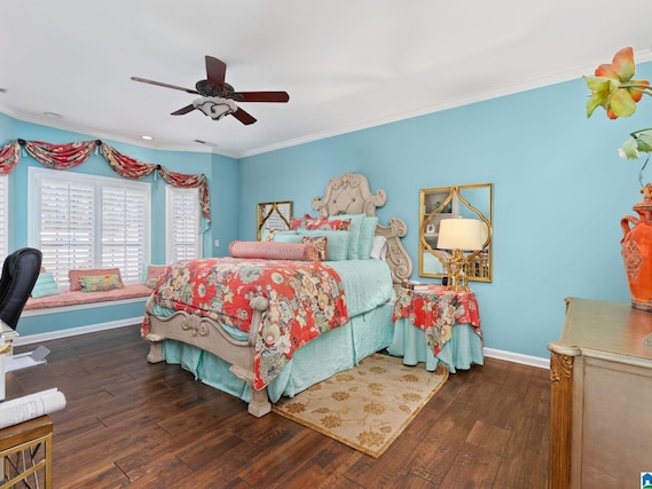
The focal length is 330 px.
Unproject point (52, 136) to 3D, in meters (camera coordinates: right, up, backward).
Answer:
(-3.57, 1.40, -4.17)

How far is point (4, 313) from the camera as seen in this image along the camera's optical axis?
5.01 ft

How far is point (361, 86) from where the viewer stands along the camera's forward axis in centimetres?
325

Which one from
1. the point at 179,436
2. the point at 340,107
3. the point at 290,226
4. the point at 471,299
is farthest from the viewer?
the point at 290,226

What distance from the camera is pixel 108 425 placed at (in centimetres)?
205

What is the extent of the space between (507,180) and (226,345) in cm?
299

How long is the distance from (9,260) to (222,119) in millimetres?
3072

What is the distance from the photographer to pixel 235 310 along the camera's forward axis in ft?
7.61

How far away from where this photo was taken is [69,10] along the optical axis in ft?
6.94

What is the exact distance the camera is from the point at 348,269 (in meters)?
3.13

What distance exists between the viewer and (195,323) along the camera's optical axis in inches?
103

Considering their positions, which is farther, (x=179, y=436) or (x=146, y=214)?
(x=146, y=214)

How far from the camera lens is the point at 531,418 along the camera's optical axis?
2.20 m

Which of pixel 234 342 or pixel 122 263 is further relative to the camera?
pixel 122 263

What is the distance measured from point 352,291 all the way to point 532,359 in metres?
1.81

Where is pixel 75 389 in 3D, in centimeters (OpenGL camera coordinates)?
(-196, -113, -250)

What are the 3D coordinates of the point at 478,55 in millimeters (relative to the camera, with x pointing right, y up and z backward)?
(1234, 1535, -2695)

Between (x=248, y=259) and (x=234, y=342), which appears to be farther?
(x=248, y=259)

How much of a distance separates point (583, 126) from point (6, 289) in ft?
13.8

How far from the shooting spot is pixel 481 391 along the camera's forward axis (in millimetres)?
2613

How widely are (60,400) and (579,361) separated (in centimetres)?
166

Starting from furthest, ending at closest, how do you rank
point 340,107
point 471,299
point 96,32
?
point 340,107
point 471,299
point 96,32

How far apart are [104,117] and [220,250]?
2498mm
